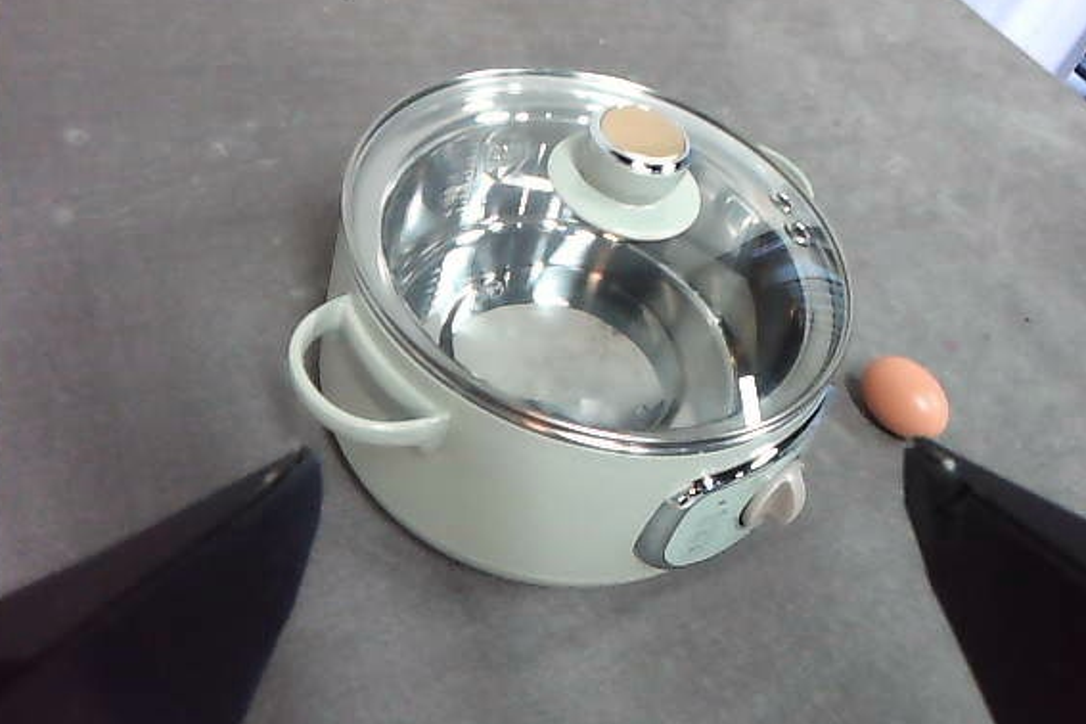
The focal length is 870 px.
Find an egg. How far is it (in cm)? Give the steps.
Location: (903, 395)
Opposite edges: (905, 359), (905, 437)
Apparent span = 437 - 359 = 78 px
Real span: about 4.9 cm
Distance from the camera = focal length * real span / apparent span = 870 * 4.9 / 78 = 54.7 cm
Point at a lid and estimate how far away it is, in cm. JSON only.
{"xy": [606, 267], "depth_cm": 51.7}
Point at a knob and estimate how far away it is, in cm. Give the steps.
Location: (780, 500)
Opposite edges: (754, 527), (803, 479)
Apparent span = sqrt((803 - 754)^2 + (527 - 479)^2) = 69 px
Real span: about 3.2 cm
Distance from the camera = focal length * real span / apparent span = 870 * 3.2 / 69 = 40.3 cm
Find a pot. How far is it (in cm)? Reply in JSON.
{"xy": [581, 332], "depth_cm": 51.1}
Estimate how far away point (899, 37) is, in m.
0.948
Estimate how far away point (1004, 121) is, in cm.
87.9
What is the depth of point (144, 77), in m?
0.595
